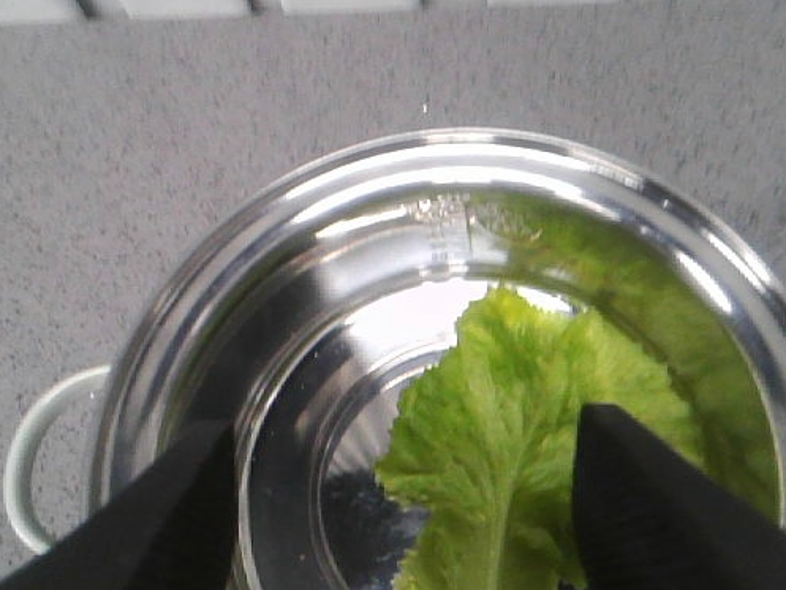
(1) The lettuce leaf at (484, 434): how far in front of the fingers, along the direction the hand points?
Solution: 16.4 centimeters
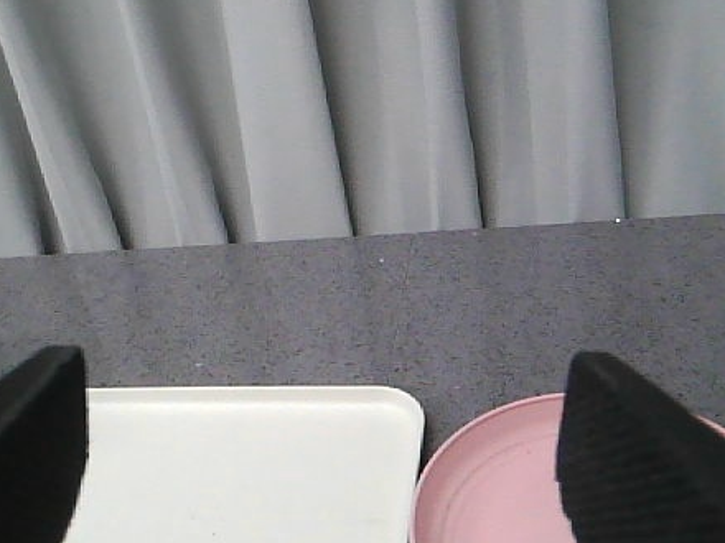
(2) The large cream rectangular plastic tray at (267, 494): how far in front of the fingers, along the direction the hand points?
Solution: 31.0 centimeters
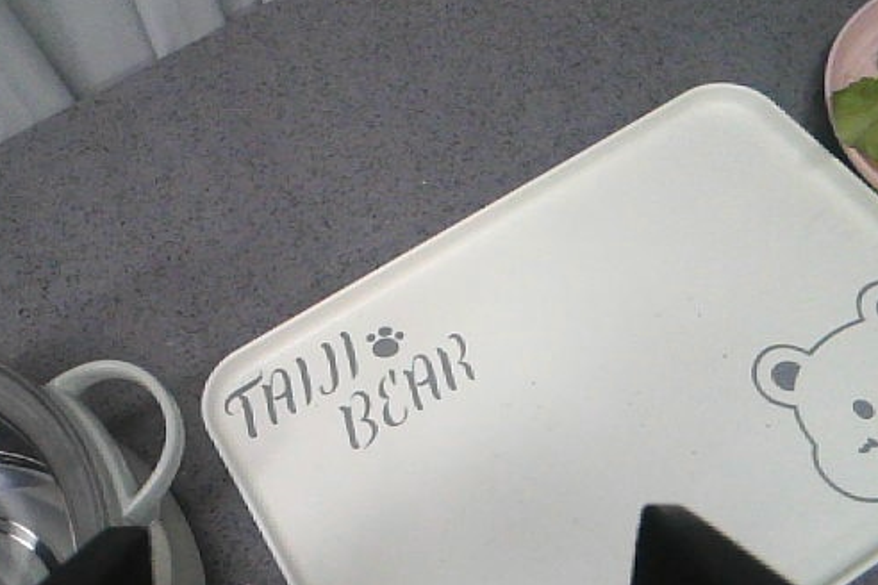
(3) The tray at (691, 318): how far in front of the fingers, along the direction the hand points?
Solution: 34.8 centimeters
